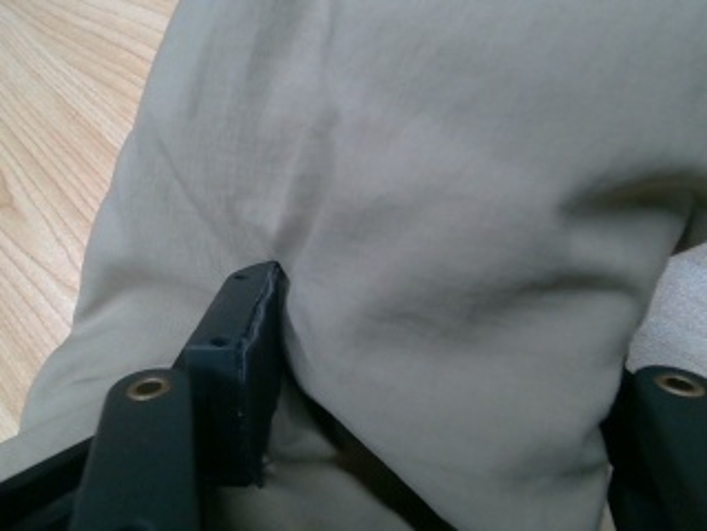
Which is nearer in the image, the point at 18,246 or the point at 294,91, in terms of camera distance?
the point at 294,91

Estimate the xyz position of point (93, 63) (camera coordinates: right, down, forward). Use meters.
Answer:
(-0.098, -0.076, 0.177)

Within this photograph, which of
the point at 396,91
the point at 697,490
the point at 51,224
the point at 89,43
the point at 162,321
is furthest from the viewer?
the point at 89,43

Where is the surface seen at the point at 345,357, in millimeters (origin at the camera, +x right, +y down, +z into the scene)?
(-1, 15, 78)

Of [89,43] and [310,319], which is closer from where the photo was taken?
[310,319]

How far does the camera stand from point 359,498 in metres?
0.088

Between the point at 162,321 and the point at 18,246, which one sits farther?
the point at 18,246

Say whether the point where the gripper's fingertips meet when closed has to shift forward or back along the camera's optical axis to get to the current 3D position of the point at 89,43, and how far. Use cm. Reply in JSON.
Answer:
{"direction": "forward", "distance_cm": 6.9}

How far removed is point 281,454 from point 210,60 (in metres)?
0.078

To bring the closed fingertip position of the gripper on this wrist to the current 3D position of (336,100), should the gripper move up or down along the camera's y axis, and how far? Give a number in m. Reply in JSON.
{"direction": "up", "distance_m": 0.033}

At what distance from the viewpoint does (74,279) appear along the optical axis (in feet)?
0.477

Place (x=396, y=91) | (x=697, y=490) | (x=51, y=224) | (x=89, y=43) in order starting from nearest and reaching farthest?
1. (x=697, y=490)
2. (x=396, y=91)
3. (x=51, y=224)
4. (x=89, y=43)

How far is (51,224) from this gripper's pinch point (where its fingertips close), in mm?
115

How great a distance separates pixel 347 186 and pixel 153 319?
5.7cm

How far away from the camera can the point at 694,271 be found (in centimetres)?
10.7

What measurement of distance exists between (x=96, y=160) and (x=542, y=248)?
15.2cm

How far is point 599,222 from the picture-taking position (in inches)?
2.45

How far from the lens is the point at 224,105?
3.67 inches

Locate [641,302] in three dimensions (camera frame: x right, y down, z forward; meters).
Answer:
(0.039, 0.005, 0.065)

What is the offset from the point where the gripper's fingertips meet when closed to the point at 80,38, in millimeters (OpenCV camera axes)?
(-113, -95, 71)

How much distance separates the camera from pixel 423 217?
0.224ft

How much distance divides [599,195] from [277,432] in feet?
0.221

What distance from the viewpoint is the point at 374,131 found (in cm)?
7.4

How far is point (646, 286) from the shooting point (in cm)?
6.4

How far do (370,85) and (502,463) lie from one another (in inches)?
2.30

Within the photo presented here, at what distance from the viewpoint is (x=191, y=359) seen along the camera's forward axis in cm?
6.8
